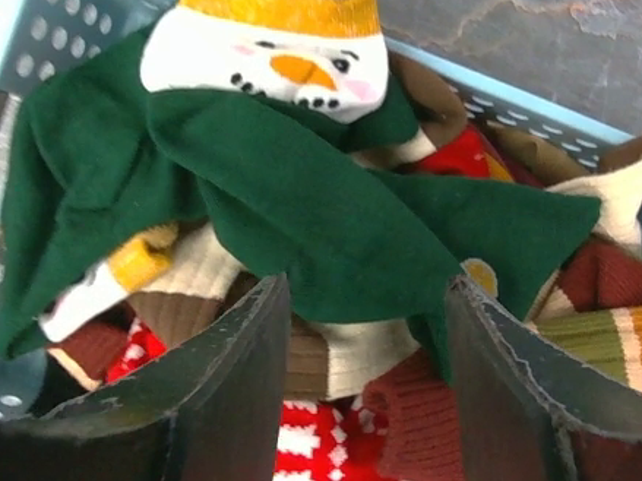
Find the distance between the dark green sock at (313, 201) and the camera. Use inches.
7.4 inches

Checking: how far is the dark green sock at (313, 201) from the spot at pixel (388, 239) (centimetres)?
2.5 centimetres

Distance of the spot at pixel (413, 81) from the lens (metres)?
0.222 metres

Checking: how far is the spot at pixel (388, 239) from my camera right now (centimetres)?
19.1 centimetres

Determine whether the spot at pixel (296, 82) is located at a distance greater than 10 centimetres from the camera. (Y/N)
Y

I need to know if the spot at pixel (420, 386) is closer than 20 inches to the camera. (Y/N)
Y

